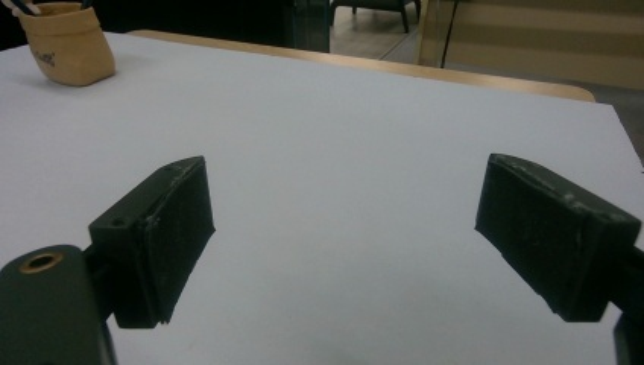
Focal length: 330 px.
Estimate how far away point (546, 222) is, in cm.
6.8
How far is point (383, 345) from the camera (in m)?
0.14
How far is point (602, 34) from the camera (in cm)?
117.5
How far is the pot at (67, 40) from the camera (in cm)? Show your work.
True span ≈ 7.8 cm
Edges: (34, 55), (100, 27)
Apparent span = sqrt((100 - 34)^2 + (55 - 27)^2) = 72 px
Depth = focal length * true span / apparent span = 330 * 7.8 / 72 = 35.8 cm
